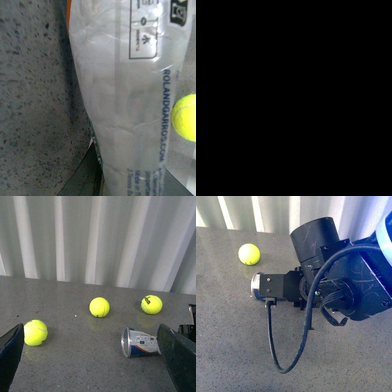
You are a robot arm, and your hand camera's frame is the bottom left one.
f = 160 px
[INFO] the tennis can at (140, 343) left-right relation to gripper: right
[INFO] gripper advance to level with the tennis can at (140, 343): 0.19 m
